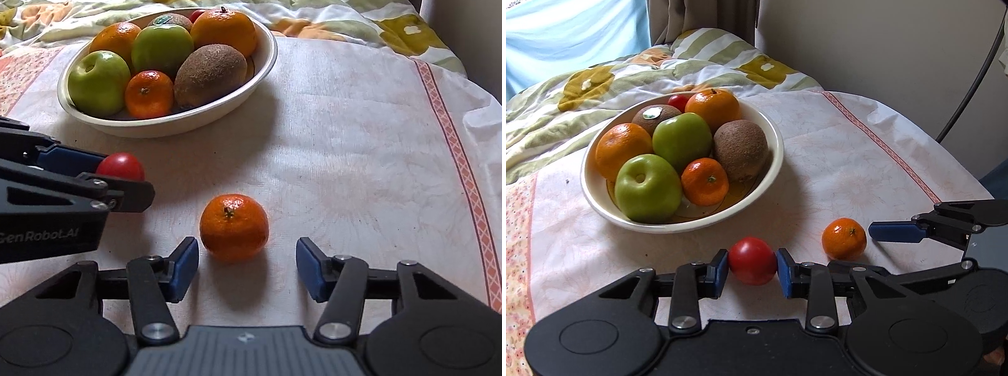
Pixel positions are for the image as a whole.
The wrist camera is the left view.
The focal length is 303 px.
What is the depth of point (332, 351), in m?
0.050
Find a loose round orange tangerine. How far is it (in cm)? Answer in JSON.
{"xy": [234, 227], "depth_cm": 14.8}
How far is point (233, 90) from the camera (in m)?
0.215
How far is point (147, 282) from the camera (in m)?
0.080
